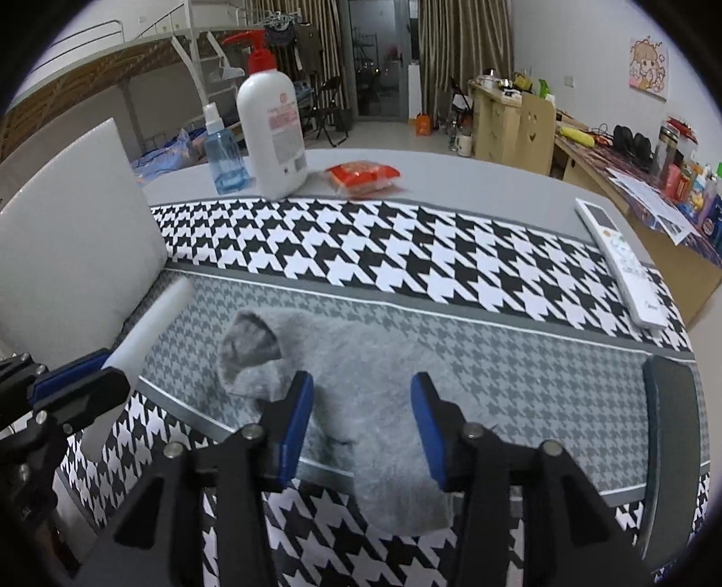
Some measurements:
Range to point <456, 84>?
About 78.2 in
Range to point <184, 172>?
About 17.3 in
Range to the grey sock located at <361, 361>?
About 5.4 in
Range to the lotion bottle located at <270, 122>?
About 8.5 in
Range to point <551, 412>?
About 4.8 in
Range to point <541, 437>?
About 4.5 in
